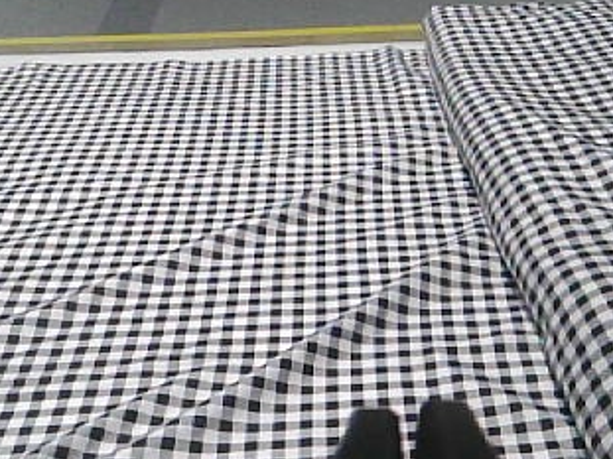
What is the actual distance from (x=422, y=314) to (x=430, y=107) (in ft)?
1.555

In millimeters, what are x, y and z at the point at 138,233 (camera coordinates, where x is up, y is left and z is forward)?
(-5, 176, 1059)

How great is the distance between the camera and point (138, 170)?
119.1 centimetres

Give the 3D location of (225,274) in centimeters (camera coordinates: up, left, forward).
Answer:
(-4.5, 7.9, 97.5)

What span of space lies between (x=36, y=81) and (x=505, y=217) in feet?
2.671

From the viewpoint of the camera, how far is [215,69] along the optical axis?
146.8 centimetres

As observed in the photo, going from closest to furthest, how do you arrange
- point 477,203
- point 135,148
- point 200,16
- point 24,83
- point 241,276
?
point 241,276 < point 477,203 < point 135,148 < point 24,83 < point 200,16

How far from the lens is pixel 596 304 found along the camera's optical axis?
29.49 inches

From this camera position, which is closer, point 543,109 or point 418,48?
point 543,109

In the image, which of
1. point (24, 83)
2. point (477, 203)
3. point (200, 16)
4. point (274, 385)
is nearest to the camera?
point (274, 385)

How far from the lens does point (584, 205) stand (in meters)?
0.887

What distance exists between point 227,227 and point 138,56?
574mm

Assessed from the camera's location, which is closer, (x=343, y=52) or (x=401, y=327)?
(x=401, y=327)

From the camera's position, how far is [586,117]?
3.469 feet

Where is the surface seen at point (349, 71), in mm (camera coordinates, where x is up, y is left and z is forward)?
(233, -65, 1439)

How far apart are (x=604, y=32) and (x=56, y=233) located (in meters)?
0.732

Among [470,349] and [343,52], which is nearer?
[470,349]

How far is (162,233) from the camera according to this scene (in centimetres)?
105.5

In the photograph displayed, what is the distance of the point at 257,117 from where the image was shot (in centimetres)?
131.0

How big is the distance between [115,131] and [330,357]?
0.577 m

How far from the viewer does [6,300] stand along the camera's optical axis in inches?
38.08

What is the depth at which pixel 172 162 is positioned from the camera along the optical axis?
1202 mm

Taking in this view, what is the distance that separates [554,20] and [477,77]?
0.720 ft
